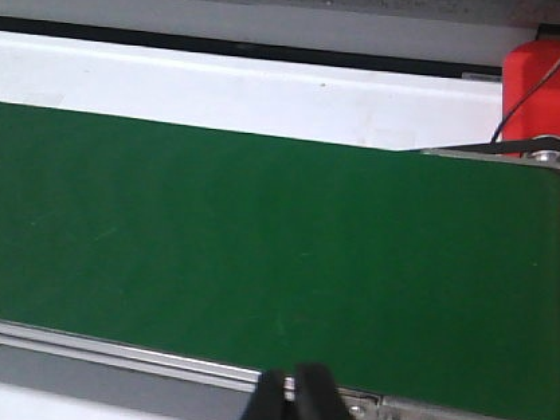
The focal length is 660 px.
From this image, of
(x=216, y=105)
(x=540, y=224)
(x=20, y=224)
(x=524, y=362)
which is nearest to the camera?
(x=524, y=362)

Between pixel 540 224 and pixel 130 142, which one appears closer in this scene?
pixel 540 224

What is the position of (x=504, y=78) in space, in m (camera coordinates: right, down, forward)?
(0.159, -0.093, 0.473)

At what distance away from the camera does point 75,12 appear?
1.896 feet

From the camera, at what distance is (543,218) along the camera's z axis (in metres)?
0.331

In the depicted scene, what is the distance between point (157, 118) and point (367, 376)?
0.301 meters

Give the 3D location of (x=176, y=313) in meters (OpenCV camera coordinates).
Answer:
(-0.048, 0.048, 0.305)

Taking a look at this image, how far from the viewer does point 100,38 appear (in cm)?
58.6

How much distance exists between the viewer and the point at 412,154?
0.365 meters

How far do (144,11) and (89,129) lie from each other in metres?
0.196

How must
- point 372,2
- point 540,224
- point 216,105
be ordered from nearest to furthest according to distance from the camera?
point 540,224 < point 372,2 < point 216,105

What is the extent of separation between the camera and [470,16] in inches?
18.75

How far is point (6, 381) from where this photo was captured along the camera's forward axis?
0.366 metres

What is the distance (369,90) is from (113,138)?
0.215 metres

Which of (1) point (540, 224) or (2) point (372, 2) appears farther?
(2) point (372, 2)

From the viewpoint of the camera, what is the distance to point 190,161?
1.224 feet

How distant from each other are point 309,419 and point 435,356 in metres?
0.205

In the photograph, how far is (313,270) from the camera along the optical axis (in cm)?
31.7

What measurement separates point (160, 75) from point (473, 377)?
370 millimetres

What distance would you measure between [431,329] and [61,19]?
17.68 inches

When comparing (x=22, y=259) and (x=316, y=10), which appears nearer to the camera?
(x=22, y=259)

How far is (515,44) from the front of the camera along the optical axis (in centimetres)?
49.5

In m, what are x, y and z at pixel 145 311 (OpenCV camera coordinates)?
(-0.062, 0.048, 0.307)
